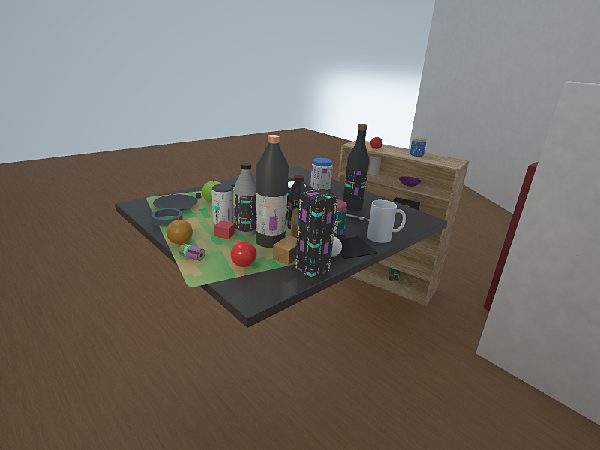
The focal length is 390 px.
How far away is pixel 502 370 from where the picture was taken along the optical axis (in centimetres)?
196.3

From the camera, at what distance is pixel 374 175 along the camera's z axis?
97.15 inches

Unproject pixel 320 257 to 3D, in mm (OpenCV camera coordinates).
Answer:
(52, 82, 972)

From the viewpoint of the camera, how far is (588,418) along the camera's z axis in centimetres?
172.4

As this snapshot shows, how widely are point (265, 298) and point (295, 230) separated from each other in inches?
11.91

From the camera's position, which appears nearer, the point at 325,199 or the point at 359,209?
the point at 325,199

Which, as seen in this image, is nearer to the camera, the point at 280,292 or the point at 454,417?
the point at 280,292

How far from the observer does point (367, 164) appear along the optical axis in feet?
4.42

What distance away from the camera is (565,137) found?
60.14 inches

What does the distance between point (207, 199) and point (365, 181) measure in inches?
22.24

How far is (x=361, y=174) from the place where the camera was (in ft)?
4.42

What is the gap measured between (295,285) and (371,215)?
14.51 inches

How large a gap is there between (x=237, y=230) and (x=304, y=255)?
0.934 ft

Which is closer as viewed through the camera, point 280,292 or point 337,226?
point 280,292

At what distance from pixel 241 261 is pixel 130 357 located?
1.27 meters

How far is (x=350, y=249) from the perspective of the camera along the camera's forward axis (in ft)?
3.69

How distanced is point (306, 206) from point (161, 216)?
22.44 inches

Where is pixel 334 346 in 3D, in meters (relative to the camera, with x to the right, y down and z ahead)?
(0.185, 0.642, 2.047)

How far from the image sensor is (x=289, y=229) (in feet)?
4.04

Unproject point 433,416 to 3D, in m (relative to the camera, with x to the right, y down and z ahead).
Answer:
(0.581, 0.837, 1.686)

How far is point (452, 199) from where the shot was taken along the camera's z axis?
84.71 inches

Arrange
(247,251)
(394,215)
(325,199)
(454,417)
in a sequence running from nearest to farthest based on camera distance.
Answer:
(325,199) → (247,251) → (394,215) → (454,417)

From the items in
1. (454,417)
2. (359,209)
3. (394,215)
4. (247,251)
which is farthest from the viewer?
(454,417)
